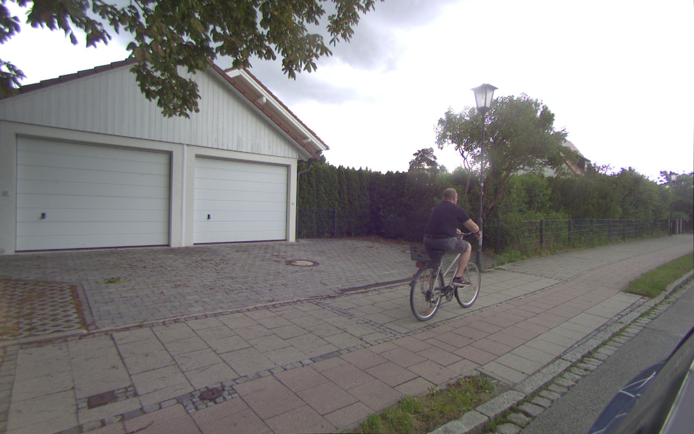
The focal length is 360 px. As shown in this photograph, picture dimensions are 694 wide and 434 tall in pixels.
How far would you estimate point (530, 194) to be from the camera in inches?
561

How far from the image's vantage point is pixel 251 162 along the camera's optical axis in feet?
33.9

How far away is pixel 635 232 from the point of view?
18645mm

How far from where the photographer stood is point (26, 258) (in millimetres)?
6619

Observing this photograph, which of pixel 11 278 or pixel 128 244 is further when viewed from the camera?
pixel 128 244

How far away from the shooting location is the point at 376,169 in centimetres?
1547

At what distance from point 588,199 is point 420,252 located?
1440cm

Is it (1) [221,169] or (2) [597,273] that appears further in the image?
(1) [221,169]

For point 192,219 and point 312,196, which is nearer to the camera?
point 192,219

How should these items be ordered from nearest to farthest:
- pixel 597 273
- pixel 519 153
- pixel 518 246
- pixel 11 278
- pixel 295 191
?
pixel 11 278
pixel 597 273
pixel 519 153
pixel 518 246
pixel 295 191

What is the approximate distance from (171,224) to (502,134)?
8.85m

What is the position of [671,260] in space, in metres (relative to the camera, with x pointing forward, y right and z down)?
(10.03, 9.19, 1.29)

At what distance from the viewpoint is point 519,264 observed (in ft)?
29.9

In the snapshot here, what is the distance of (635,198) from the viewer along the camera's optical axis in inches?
776

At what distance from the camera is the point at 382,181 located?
1508cm

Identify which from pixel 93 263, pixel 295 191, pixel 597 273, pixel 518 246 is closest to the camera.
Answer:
pixel 93 263

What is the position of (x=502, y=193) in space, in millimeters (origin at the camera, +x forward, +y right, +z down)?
(13555, 6058, -716)

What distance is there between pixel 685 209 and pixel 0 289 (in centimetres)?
4167

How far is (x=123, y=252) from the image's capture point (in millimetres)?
7690

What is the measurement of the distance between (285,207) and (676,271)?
9916mm

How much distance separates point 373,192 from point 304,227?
12.7ft

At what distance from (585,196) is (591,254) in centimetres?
498

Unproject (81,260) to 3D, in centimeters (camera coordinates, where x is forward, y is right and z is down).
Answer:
(684, -498, 87)
